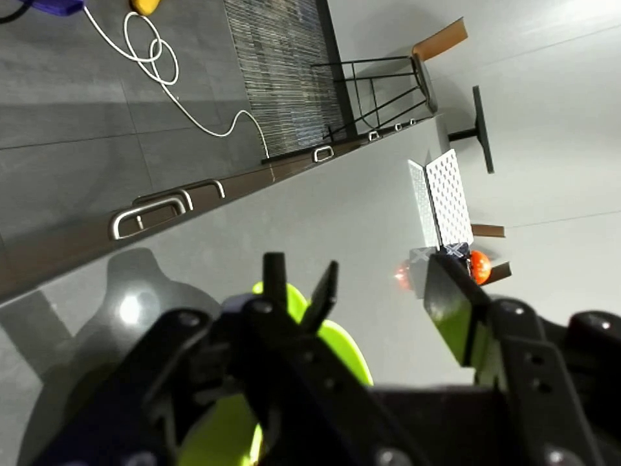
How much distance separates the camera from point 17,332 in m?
0.186

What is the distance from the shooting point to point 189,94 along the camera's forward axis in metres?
1.911

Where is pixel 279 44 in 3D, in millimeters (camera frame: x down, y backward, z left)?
(-1128, -2841, 187)

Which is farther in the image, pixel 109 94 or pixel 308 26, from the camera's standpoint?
pixel 308 26

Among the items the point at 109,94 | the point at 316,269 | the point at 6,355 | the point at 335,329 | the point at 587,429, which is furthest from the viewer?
the point at 109,94

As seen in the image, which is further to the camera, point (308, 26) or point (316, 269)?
point (308, 26)

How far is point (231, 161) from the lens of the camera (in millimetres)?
2132

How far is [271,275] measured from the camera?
145mm

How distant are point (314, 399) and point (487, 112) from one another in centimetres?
360.7

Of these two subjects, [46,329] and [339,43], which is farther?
[339,43]

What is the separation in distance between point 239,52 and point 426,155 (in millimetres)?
1387

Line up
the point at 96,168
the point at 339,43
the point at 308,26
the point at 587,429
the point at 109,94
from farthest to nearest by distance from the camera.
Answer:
the point at 339,43 > the point at 308,26 > the point at 109,94 > the point at 96,168 > the point at 587,429

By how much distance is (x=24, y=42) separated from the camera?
1238mm

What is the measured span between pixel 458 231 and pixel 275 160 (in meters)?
1.298

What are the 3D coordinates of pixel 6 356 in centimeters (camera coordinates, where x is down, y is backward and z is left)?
(4.9, -18.0, 12.1)

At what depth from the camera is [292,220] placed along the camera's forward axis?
17.94 inches

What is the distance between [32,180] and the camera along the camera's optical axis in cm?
118.4

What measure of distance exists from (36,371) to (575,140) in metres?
3.599

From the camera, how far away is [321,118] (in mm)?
3350

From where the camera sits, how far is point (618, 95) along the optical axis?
307.9 centimetres

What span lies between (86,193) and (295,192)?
1.076m

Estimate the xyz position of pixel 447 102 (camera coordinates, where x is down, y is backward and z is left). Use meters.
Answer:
(-0.930, -3.467, -0.969)

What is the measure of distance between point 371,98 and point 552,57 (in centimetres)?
118.8
